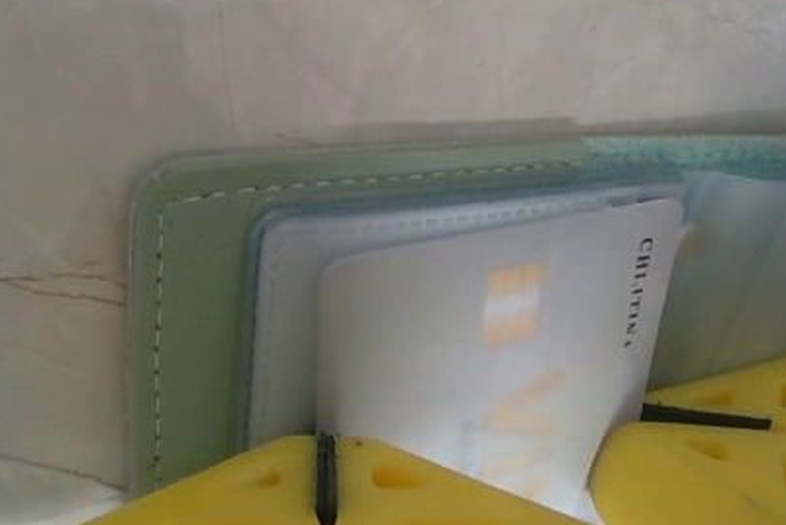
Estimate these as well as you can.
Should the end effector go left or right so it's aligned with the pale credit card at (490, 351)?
I'm going with right.
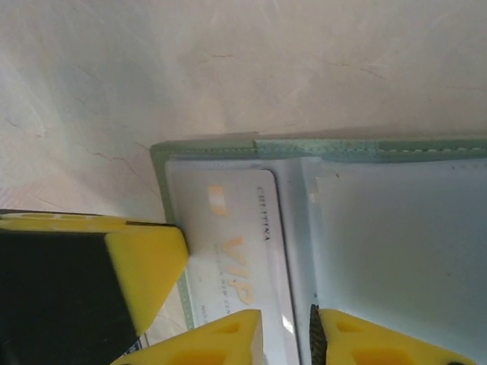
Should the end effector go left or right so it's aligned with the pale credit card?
I'm going with left.
